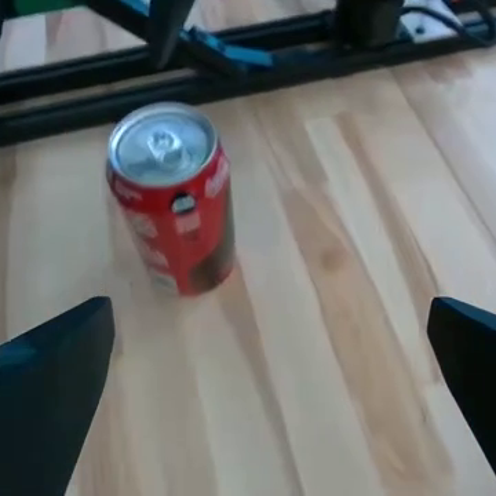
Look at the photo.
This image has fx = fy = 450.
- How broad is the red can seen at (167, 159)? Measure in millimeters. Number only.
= 59
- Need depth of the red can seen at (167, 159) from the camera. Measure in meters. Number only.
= 0.220
